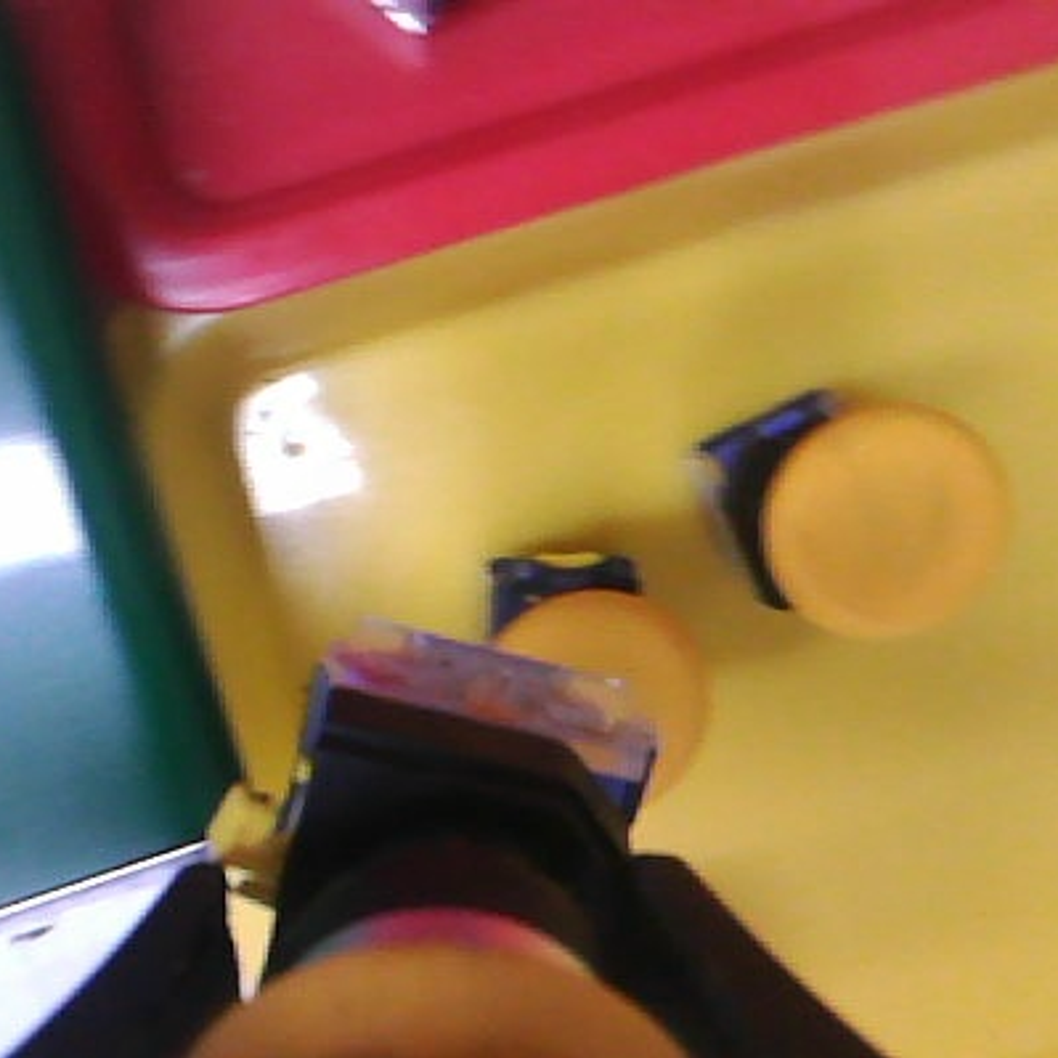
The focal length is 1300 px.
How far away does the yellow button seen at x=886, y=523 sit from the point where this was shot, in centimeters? 20.8 centimeters
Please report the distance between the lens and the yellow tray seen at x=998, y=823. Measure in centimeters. 29.2 centimeters
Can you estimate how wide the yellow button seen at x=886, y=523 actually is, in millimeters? 38 millimeters
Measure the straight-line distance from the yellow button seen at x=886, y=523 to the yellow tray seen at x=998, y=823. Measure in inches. 4.6 inches
